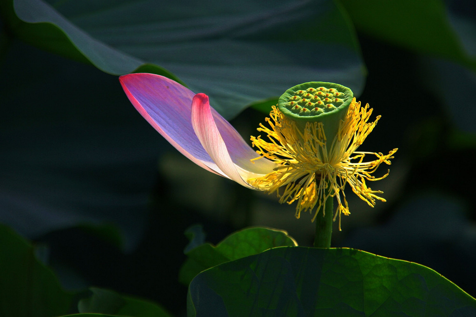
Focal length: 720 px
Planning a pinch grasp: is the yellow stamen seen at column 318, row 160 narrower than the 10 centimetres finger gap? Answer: yes
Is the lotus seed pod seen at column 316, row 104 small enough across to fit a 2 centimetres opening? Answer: no
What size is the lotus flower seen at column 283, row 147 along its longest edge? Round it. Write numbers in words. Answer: thirteen centimetres
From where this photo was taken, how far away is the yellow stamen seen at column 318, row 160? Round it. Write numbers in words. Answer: thirty-four centimetres
